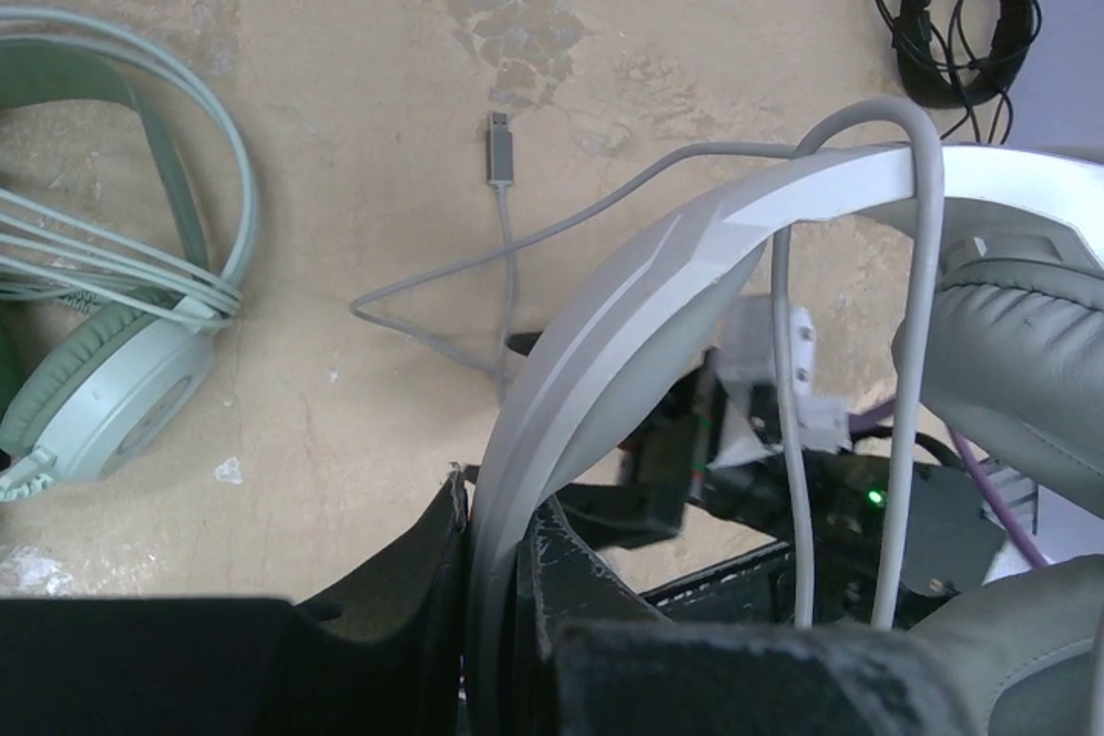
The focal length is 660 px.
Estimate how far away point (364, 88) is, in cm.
40.7
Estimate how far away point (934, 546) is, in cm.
27.2
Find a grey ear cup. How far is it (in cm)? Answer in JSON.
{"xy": [1054, 379], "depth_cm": 11.7}
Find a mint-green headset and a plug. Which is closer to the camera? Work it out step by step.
Mint-green headset: at (74, 417), depth ≈ 28.2 cm
Plug: at (497, 121), depth ≈ 44.3 cm
Comparison: 28.2 < 44.3
Closer to the camera: mint-green headset
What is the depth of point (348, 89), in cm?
40.4
